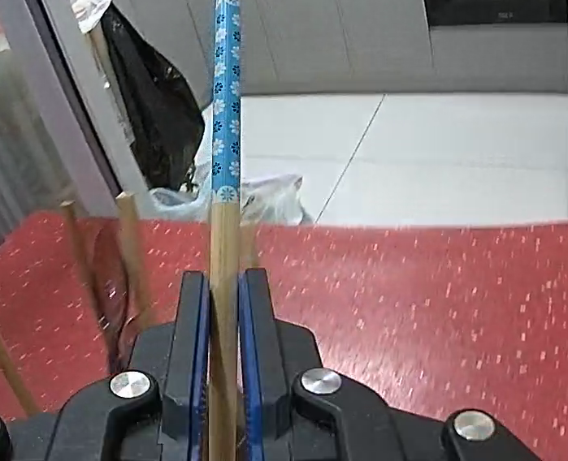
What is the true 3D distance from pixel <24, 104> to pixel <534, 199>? Approximately 129.2 centimetres.
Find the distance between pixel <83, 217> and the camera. 68.2 centimetres, roughly.
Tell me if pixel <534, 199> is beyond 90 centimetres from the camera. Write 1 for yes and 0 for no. 1
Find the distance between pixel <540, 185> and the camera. I'd say 134.2 centimetres.
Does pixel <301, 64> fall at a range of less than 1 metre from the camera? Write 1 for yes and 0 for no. 0
